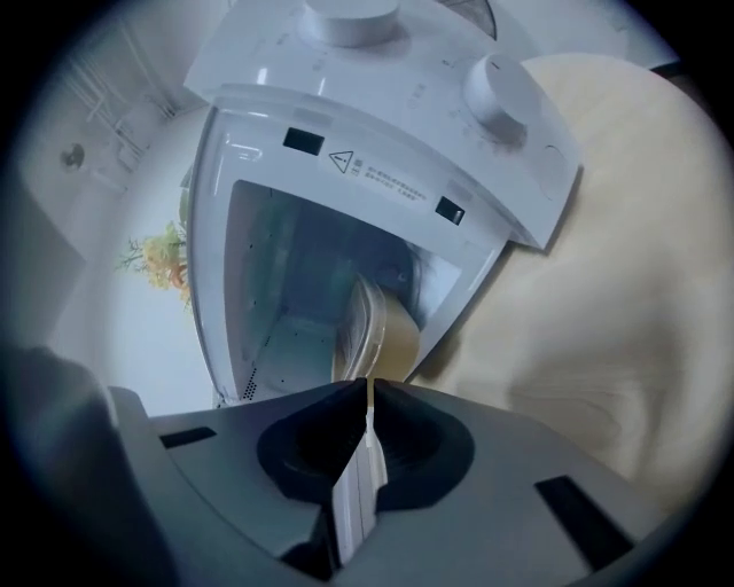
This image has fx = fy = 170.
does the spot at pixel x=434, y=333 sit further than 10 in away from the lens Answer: no
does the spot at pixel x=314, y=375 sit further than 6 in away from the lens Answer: yes
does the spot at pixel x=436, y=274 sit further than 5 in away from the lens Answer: yes
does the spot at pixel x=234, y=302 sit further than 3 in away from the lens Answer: yes
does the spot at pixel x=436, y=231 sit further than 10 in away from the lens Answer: no
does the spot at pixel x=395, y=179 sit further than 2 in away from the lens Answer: yes
